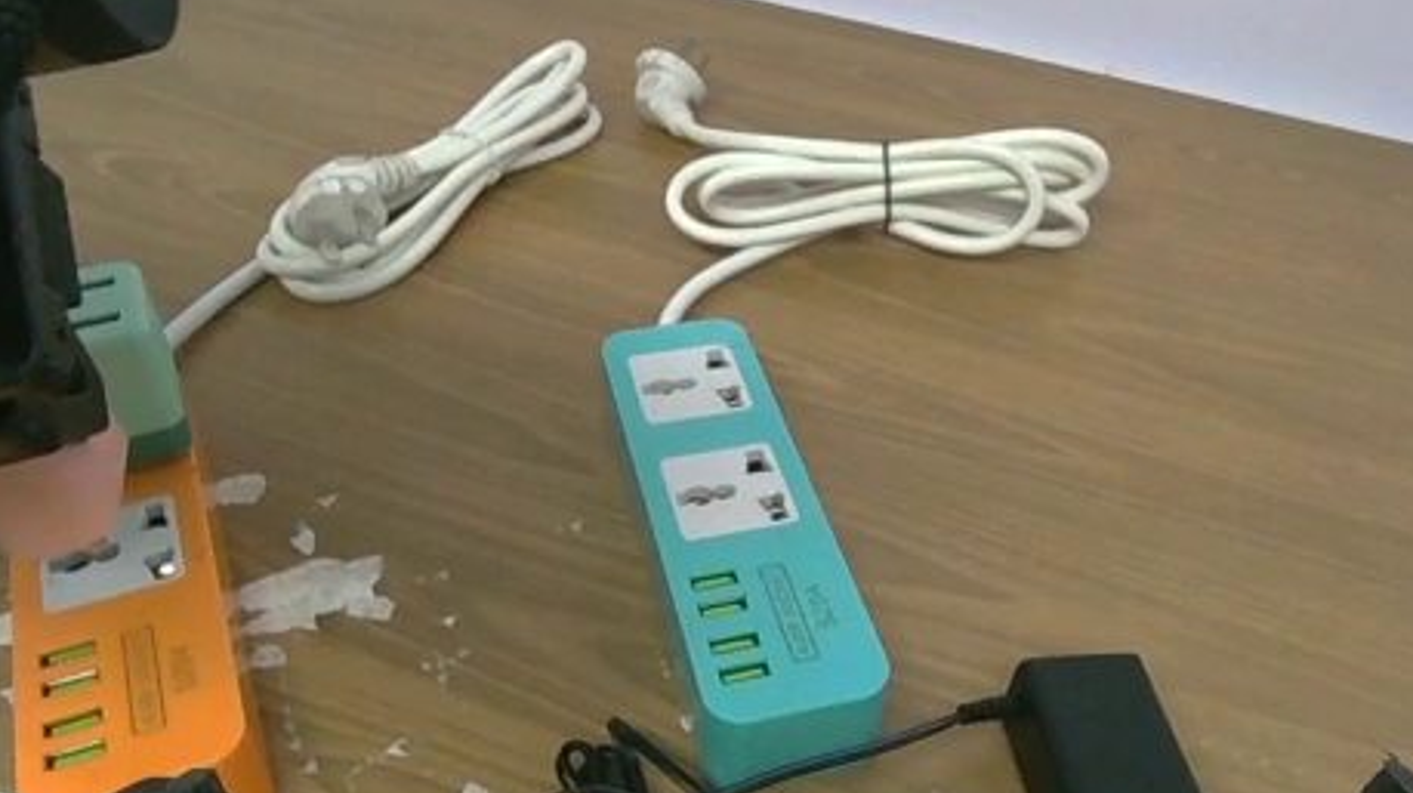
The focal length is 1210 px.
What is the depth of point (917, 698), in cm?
33.5
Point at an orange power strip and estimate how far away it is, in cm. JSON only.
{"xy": [137, 692], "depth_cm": 28.6}
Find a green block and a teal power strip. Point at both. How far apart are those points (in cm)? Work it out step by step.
Green block: at (115, 322), depth ≈ 32.0 cm
Teal power strip: at (788, 671), depth ≈ 30.2 cm
Difference in the image plane ≈ 20.1 cm
Depth difference = 32.0 - 30.2 = 1.8 cm
Straight-line distance = √(difference in the image plane² + depth difference²) = √(20.1² + 1.8²) = 20.2 cm
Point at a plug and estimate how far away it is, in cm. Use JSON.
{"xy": [1109, 785], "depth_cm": 28.7}
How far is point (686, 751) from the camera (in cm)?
31.9
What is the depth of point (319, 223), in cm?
45.0
